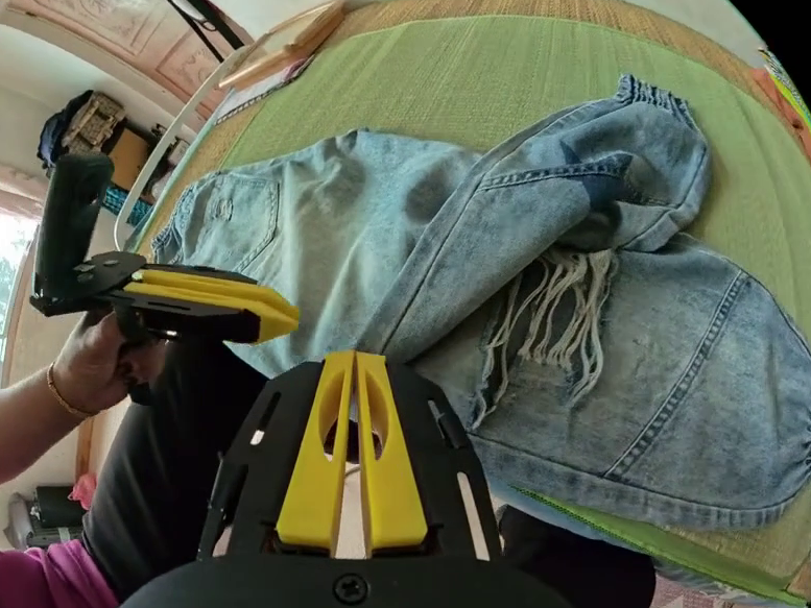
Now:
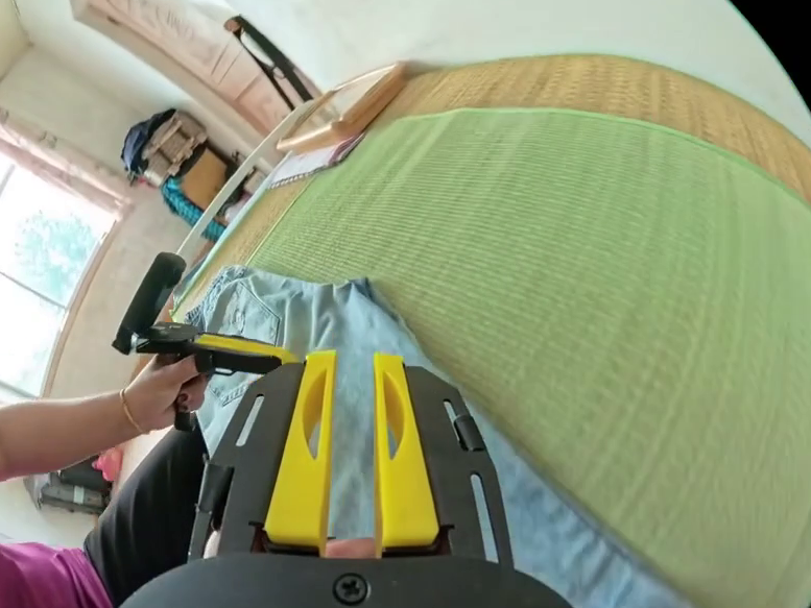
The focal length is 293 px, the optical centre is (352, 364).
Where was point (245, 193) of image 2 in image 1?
[171, 163]
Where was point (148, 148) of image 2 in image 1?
[68, 134]
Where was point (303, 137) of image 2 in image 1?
[250, 67]
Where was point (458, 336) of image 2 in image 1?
[474, 140]
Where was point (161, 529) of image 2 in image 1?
[172, 453]
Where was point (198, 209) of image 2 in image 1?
[123, 191]
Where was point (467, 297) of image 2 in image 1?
[469, 119]
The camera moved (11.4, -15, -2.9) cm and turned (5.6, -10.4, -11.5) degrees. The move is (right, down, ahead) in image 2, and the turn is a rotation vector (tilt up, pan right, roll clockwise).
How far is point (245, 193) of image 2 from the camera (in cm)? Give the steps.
Same point in image 1: (171, 163)
Lens distortion: too large to triangulate
Depth by eye ≈ 172.9 cm
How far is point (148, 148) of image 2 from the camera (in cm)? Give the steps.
Same point in image 1: (68, 134)
Lens distortion: too large to triangulate
Depth by eye ≈ 127.8 cm
